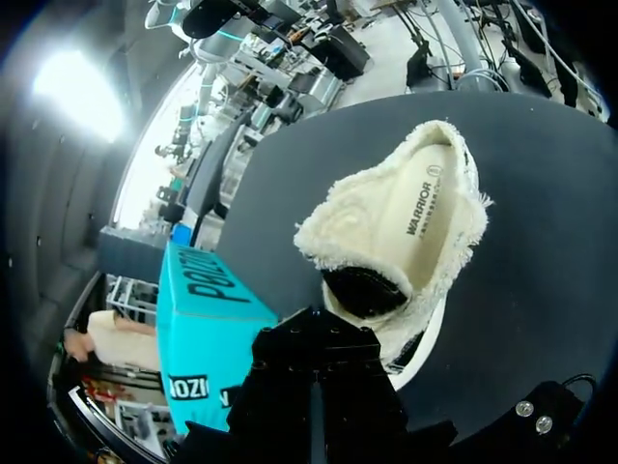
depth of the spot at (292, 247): 31 cm
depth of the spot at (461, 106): 17 cm
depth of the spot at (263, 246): 38 cm
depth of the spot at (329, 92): 159 cm
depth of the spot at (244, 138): 114 cm
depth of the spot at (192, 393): 19 cm
